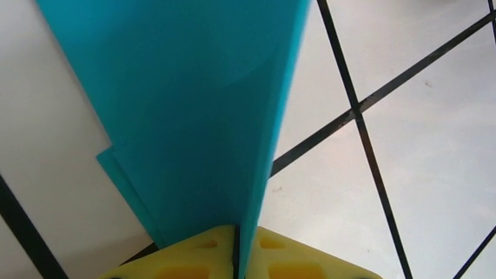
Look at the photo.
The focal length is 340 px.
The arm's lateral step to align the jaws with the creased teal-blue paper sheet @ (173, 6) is 0.016 meters to the left.
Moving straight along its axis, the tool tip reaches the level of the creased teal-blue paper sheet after 0.017 meters.
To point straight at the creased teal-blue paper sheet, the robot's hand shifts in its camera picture up.
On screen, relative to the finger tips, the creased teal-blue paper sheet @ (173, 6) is higher.
